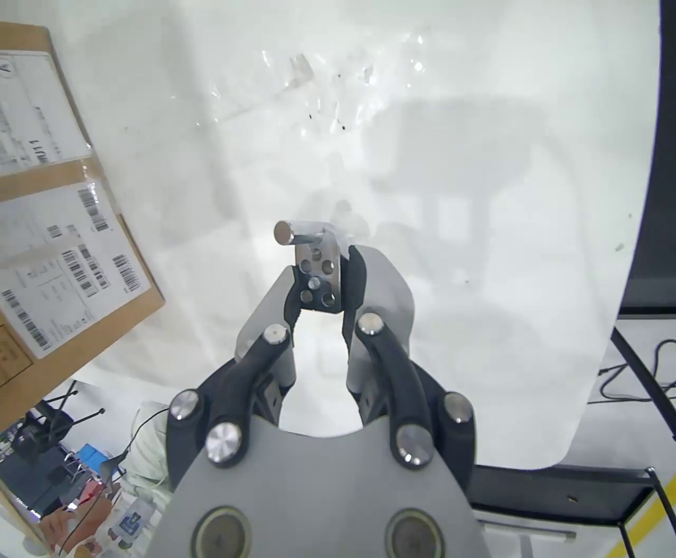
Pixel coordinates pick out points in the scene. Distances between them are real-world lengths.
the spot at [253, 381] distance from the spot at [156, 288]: 231 mm.
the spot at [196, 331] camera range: 257 mm.
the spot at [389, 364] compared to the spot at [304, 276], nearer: The spot at [389, 364].
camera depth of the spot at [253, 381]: 72 mm.
